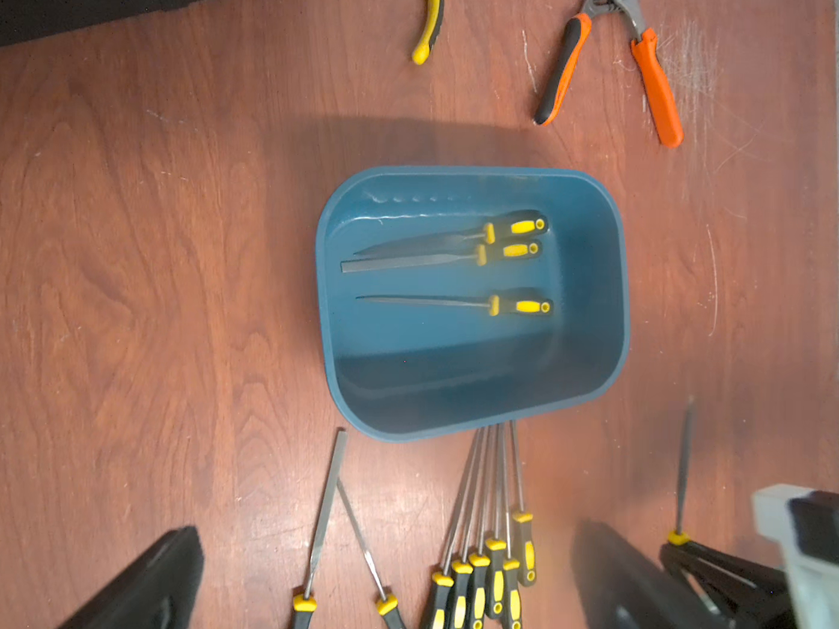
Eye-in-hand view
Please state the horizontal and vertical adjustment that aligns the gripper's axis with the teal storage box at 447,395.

Right: 4.6 cm and down: 11.7 cm.

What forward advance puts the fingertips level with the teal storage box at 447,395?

~20.1 cm.

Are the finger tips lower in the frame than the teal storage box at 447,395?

Yes.

